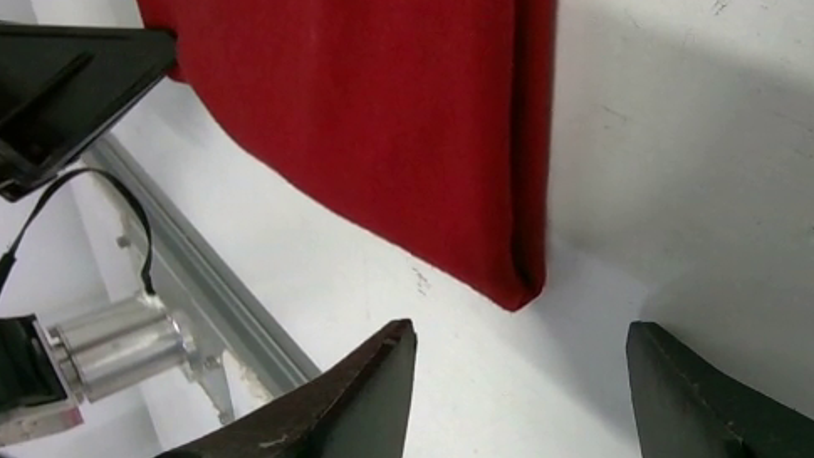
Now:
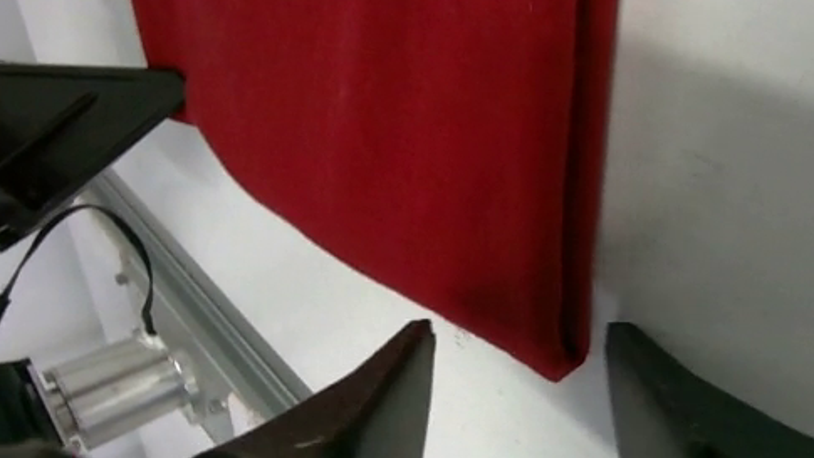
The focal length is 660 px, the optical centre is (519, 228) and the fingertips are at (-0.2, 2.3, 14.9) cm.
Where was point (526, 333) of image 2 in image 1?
[483, 263]
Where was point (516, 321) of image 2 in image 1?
[473, 251]
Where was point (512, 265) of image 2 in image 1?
[466, 197]
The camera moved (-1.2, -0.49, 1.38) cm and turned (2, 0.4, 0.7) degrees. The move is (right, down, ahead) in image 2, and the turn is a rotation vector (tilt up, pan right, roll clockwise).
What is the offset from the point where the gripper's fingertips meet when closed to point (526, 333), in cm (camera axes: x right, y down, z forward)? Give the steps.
Match in image 1: (483, 263)
Lens distortion: small
Corrected for the turn = (483, 263) rotated by (-2, -0.4, -0.7) degrees = (479, 287)
Disparity in x = 479 - 526 = -47 px
Pixels from centre = 479 - 519 = -40 px
Depth = (focal length · move right - pixels from centre · move ahead) / disparity = (660 · (-1.2) - (-40) · 1.38) / (-47) = (-792 - (-55.2)) / (-47) = -736.8 / (-47) = 15.7 cm
Right of the camera = (x - centre x) · depth / focal length = (526 - 519) · 15.7 / 660 = 0.2 cm
Down from the camera = (y - centre y) · depth / focal length = (333 - 228) · 15.7 / 660 = 2.5 cm
From the fingertips = (right, down, depth) - fingertips = (0.2, 2.5, 15.7) - (-0.2, 2.3, 14.9) = (0.4, 0.2, 0.8) cm
Is that point where the fingertips would close? yes
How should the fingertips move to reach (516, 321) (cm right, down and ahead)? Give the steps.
Match in image 1: (473, 251)
Lens distortion: small
Corrected for the turn = (473, 251) rotated by (-2, -0.4, -0.7) degrees = (469, 275)
Disparity in x = 469 - 516 = -47 px
Pixels from centre = 469 - 519 = -50 px
Depth = (focal length · move right - pixels from centre · move ahead) / disparity = (660 · (-1.2) - (-50) · 1.38) / (-47) = (-792 - (-69)) / (-47) = -723 / (-47) = 15.4 cm
Right of the camera = (x - centre x) · depth / focal length = (516 - 519) · 15.4 / 660 = -0.1 cm
Down from the camera = (y - centre y) · depth / focal length = (321 - 228) · 15.4 / 660 = 2.2 cm
From the fingertips = (right, down, depth) - fingertips = (-0.1, 2.2, 15.4) - (-0.2, 2.3, 14.9) = (0.1, -0.1, 0.5) cm
Is that point where the fingertips would close? yes
